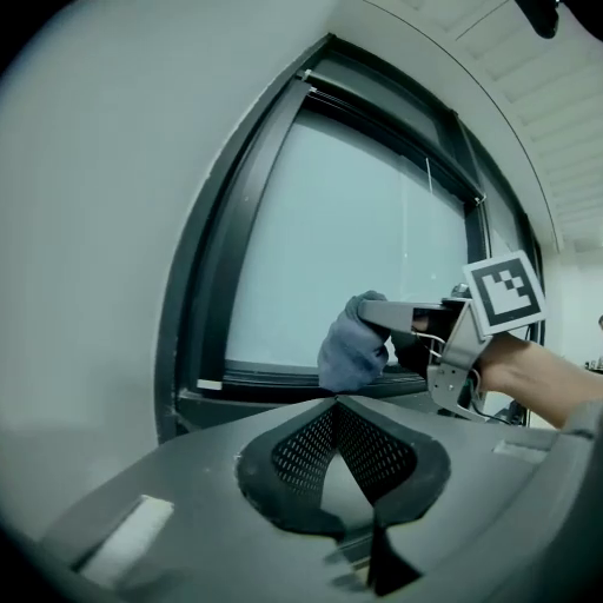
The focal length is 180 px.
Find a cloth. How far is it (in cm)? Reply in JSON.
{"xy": [351, 345], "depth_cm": 20.8}
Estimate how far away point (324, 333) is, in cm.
37.5
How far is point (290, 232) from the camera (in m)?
0.355
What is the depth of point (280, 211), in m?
0.349
